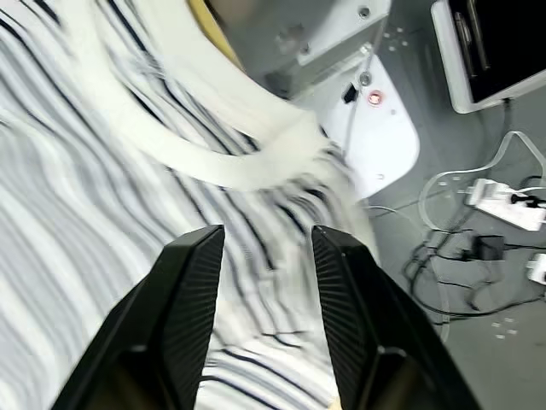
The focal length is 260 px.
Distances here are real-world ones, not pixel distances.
The straight-line distance between point (117,114) and point (131,236) is 6.6 cm.
By my estimate, point (117,114) is 13.9 cm from the camera.
The distance from the camera to point (462,67) is 70.5 cm.
In camera coordinates, point (182,204) has a depth of 14.7 cm.
The distance from the camera to point (176,231) is 14.7 cm.
The range from the camera to point (131,236) is 14.6 cm.
In the real scene, point (330,336) and point (176,231) are separated by 10.4 cm, point to point.
The distance between the lens and point (29,244) is 13.6 cm.
